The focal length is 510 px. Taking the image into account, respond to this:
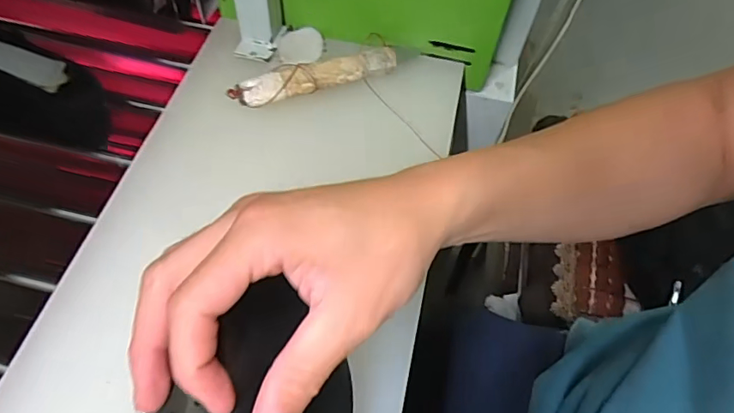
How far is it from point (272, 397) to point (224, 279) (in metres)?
0.055

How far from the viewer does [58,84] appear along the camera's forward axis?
439 mm

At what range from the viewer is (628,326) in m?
0.414

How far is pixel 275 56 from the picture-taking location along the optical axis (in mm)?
461

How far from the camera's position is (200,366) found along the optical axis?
212 millimetres

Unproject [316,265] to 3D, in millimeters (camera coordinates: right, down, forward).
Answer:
(-22, 26, 224)

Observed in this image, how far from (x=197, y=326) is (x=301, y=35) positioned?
34.0 centimetres

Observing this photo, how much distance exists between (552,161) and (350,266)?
140 mm

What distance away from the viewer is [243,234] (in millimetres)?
215

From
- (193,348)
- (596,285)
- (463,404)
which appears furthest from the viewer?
(596,285)

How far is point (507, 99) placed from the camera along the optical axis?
19.70 inches

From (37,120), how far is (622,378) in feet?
1.624

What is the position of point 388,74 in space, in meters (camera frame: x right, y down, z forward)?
(0.019, -0.116, 0.452)

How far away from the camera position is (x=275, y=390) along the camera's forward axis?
21.9 centimetres

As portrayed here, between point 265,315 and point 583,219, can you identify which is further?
point 583,219

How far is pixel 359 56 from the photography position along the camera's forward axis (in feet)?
1.475

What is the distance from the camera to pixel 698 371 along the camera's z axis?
26.0 centimetres

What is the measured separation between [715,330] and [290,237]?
0.718ft

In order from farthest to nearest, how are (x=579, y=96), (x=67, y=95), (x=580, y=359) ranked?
(x=579, y=96), (x=67, y=95), (x=580, y=359)

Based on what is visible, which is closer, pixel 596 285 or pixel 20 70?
pixel 20 70

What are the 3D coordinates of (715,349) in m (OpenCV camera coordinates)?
(0.174, 0.071, 0.255)

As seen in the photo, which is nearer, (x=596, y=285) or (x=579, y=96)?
(x=596, y=285)

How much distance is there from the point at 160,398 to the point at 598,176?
0.265 metres
